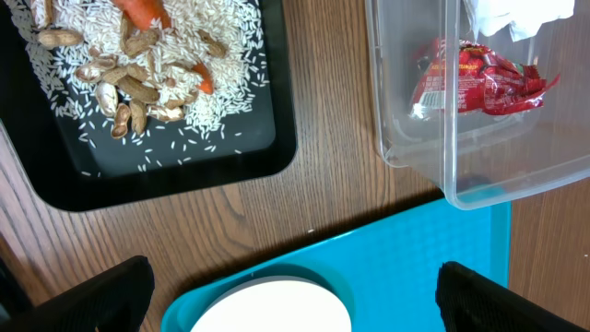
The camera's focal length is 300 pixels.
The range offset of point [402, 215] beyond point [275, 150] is 5.7 centimeters.
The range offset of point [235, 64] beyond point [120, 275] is 15.7 centimeters.
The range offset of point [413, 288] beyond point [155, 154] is 12.6 centimeters.
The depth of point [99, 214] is 25.6 centimeters.
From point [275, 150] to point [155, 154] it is 10.2 centimeters.
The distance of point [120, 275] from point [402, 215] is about 29.9 centimeters.
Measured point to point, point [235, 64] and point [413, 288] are 33.7 centimeters apart.
